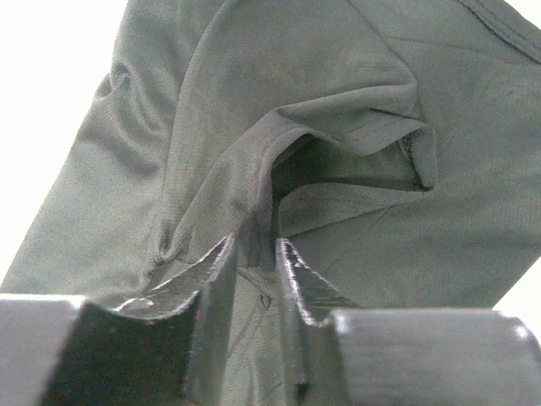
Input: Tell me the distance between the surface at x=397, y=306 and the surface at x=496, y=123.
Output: About 0.108 metres apart.
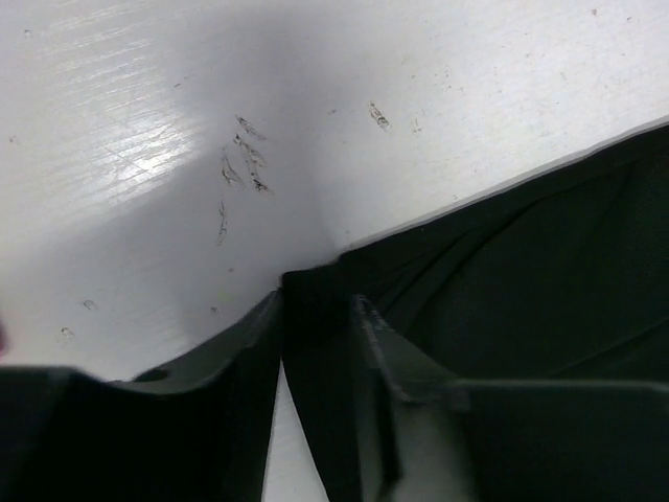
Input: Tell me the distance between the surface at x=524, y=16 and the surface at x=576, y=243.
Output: About 0.093 metres apart.
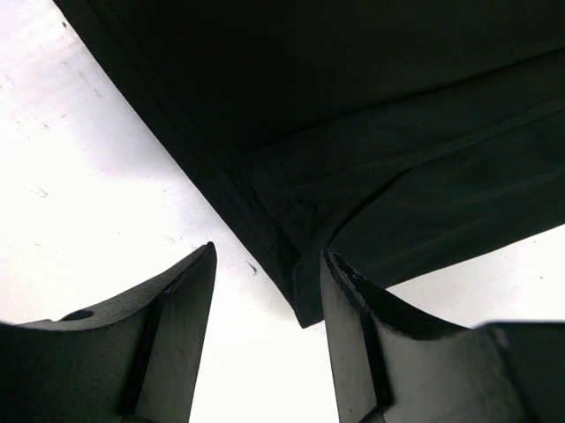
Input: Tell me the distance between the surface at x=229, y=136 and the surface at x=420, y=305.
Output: About 0.208 metres apart.
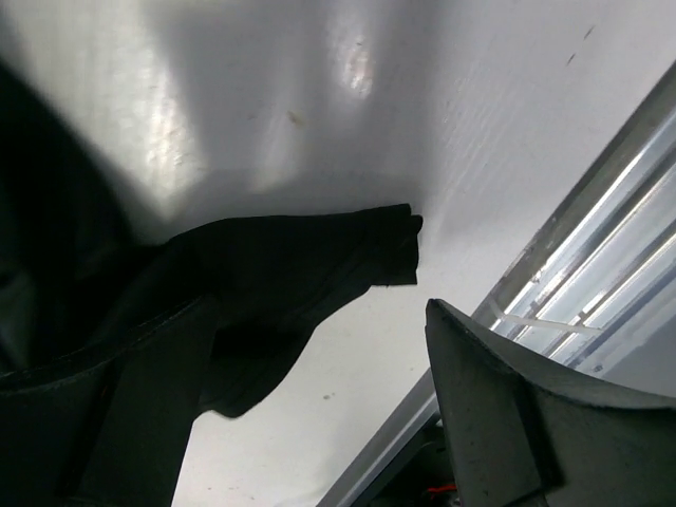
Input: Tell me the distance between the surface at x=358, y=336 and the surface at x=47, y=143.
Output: About 0.151 metres apart.
